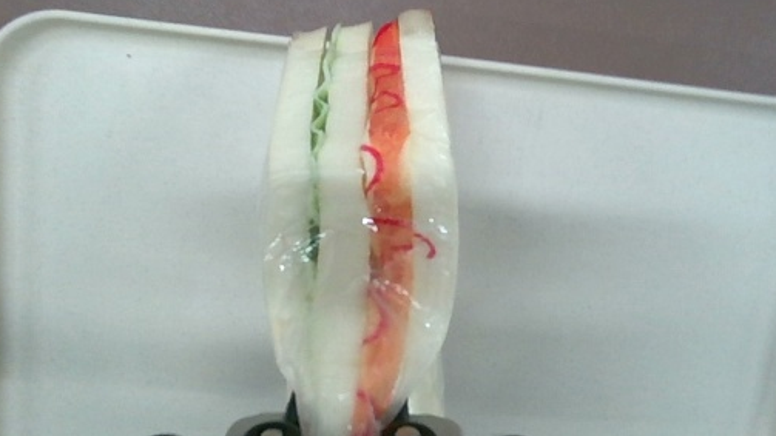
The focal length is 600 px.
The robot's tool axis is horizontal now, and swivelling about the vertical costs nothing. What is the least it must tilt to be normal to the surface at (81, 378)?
90°

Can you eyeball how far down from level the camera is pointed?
78°

